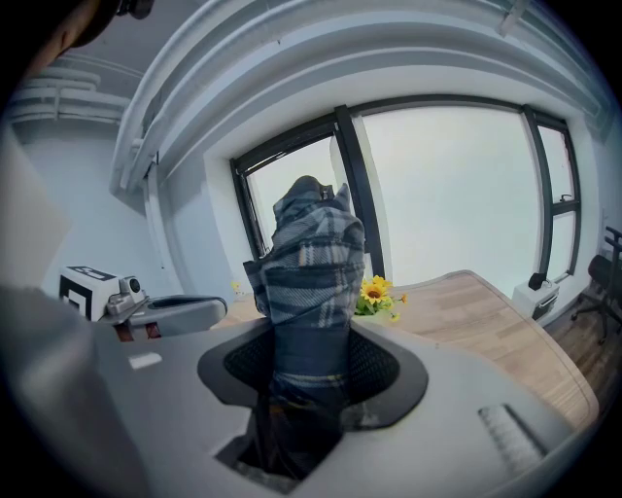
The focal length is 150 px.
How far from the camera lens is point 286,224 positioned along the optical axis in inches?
3.59

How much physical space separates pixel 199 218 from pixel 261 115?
0.81 meters

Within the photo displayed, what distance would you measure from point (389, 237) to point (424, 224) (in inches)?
9.53

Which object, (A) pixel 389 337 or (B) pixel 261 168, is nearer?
(A) pixel 389 337

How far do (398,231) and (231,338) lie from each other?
995 millimetres

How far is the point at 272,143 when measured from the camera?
90.7 centimetres

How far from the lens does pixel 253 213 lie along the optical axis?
3.624 ft

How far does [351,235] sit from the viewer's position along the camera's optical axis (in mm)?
90

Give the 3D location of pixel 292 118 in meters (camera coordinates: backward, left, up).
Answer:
(-0.732, 0.125, 0.787)

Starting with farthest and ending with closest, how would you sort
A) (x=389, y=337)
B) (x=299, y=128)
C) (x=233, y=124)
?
(x=299, y=128)
(x=233, y=124)
(x=389, y=337)

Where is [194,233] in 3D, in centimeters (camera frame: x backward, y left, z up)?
(-97.9, 92.9, 9.4)

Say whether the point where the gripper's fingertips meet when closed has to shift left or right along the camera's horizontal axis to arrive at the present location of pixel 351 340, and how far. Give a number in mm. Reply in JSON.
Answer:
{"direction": "right", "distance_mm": 34}

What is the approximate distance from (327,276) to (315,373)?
6.3cm

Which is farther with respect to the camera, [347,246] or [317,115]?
[317,115]

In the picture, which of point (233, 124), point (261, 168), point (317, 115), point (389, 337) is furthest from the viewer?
point (261, 168)

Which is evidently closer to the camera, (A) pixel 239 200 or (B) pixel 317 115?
(B) pixel 317 115

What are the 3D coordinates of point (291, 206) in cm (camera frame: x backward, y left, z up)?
(-9.2, 1.4, 2.5)

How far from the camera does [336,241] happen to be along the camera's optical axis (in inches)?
3.26

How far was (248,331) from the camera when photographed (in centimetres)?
7.5

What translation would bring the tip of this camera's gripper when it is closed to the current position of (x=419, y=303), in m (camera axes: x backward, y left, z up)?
(-0.341, -0.399, -0.160)

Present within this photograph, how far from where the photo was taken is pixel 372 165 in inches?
31.32

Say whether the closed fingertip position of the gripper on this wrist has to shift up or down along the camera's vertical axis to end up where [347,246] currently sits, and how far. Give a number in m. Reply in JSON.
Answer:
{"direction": "up", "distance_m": 0.053}

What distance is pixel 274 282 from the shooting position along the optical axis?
84mm

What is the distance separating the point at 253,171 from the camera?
1.01 m

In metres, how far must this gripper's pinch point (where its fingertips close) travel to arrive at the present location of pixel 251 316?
0.70

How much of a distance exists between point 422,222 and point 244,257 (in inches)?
49.14
